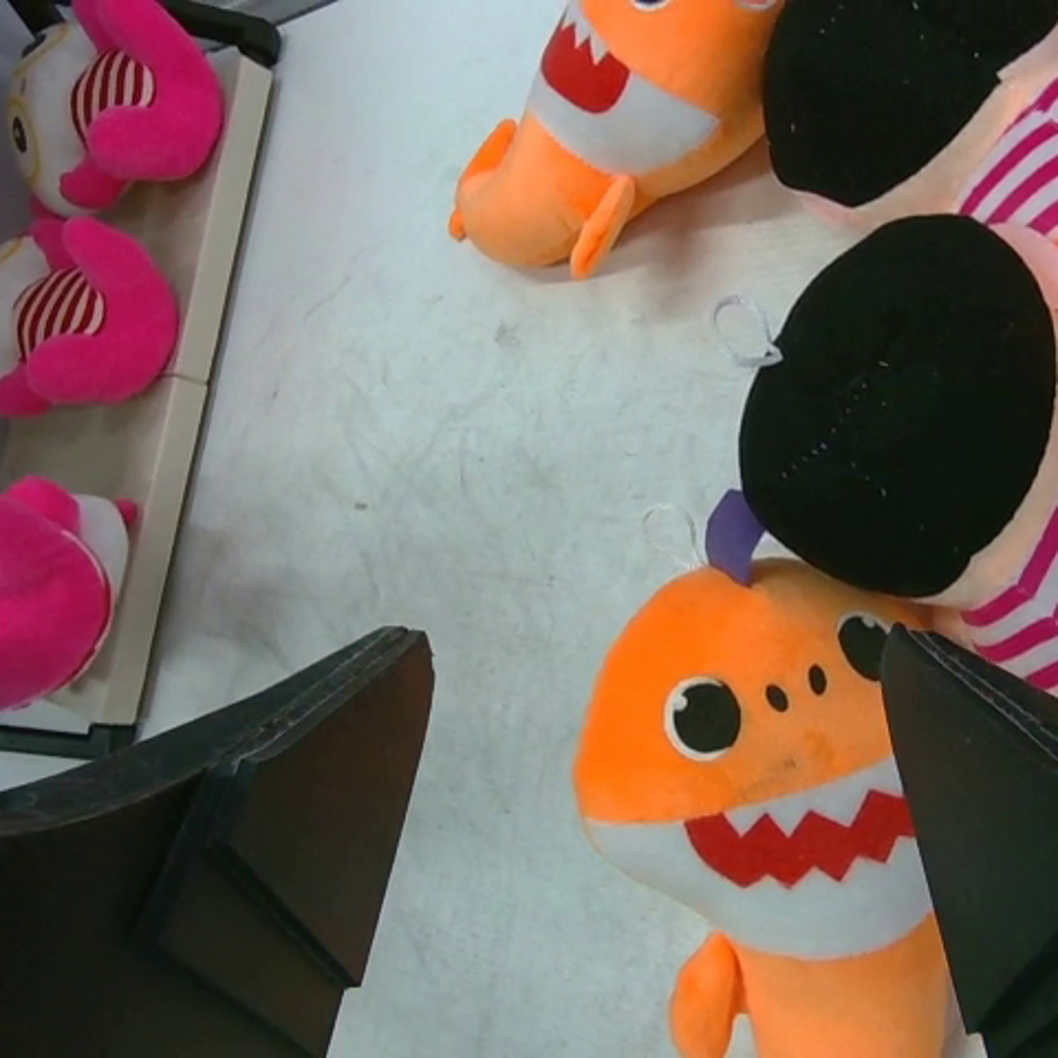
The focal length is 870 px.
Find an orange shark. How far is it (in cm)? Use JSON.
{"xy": [644, 100], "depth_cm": 32.4}
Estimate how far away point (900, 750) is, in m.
0.141
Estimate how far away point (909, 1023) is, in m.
0.253
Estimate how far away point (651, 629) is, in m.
0.277
